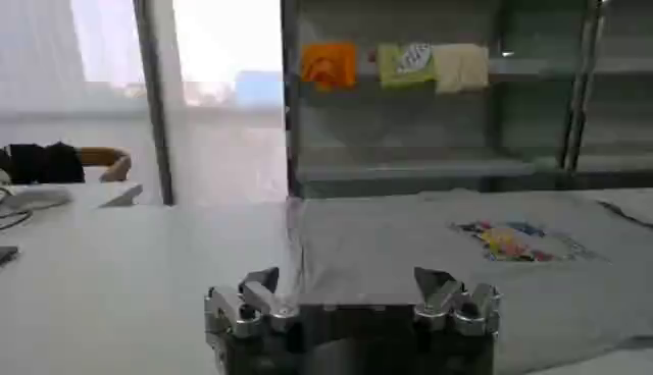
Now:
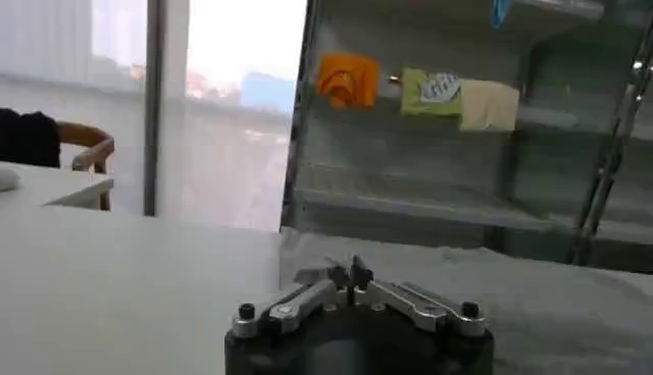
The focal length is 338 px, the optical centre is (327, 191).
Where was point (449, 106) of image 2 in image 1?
[424, 73]
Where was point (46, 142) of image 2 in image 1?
[70, 167]
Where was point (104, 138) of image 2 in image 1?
[120, 156]
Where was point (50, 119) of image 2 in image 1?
[70, 147]
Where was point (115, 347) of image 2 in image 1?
[182, 281]
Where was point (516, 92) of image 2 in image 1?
[484, 49]
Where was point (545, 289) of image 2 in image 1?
[506, 211]
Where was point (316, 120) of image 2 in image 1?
[307, 107]
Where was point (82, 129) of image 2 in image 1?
[98, 152]
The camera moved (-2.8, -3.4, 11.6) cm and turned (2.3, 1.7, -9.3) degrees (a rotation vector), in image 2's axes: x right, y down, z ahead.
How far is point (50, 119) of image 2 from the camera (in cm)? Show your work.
In image 1: (70, 147)
Lens distortion: small
Corrected for the turn = (70, 147) rotated by (-2.3, -1.7, 9.3) degrees = (65, 117)
Disparity in x = 65 - 50 = 15 px
Pixels from centre = 65 - 327 = -262 px
Depth = (focal length · move right - pixels from centre · move ahead) / disparity = (338 · (-2.8) - (-262) · 11.6) / 15 = (-946.4 - (-3039.2)) / 15 = 2092.8 / 15 = 139.5 cm
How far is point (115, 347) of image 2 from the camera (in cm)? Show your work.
In image 1: (182, 281)
Lens distortion: small
Corrected for the turn = (182, 281) rotated by (-2.3, -1.7, 9.3) degrees = (154, 271)
Disparity in y = 271 - 347 = -76 px
Pixels from centre = 271 - 191 = 80 px
Depth = (focal length · move down - pixels from centre · move ahead) / disparity = (338 · (-3.4) - 80 · 11.6) / (-76) = (-1149.2 - 928) / (-76) = -2077.2 / (-76) = 27.3 cm
